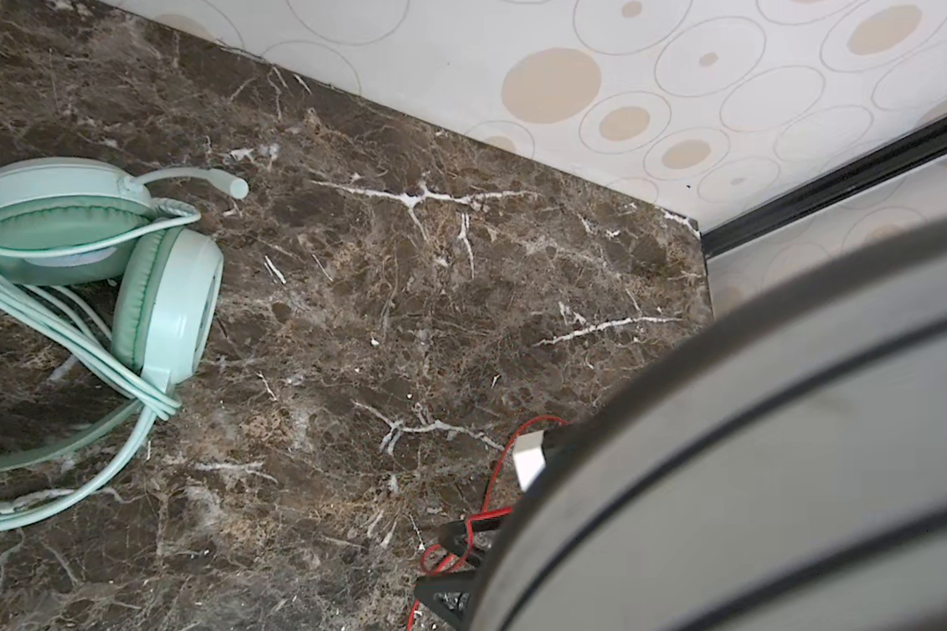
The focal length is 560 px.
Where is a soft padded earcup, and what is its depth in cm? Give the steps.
Location: (138, 288)
Opposite edges: (120, 361), (158, 232)
Size in pixels = sqrt((158 - 120)^2 + (361 - 232)^2) = 134 px
Actual size ≈ 7.8 cm
Distance = focal length * actual size / size in pixels = 560 * 7.8 / 134 = 32.6 cm
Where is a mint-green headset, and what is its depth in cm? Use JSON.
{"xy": [54, 225], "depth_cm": 31.9}
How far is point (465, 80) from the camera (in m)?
0.575
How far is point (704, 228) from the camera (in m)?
0.900
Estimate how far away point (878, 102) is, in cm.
62.9
